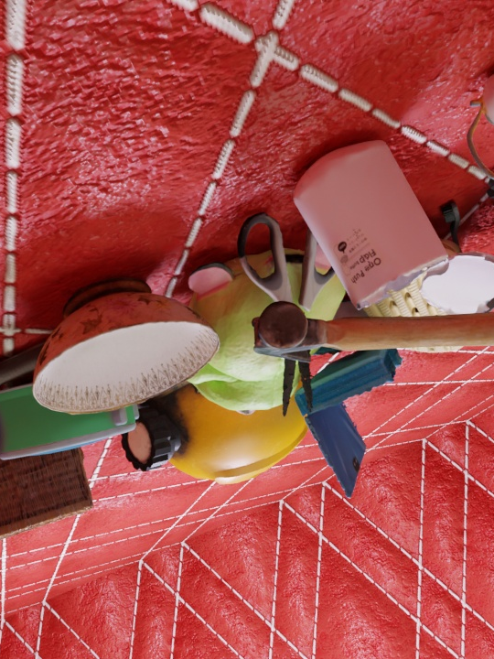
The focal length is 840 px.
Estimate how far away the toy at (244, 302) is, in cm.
72.9
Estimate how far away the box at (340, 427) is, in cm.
84.6
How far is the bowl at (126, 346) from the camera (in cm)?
64.6
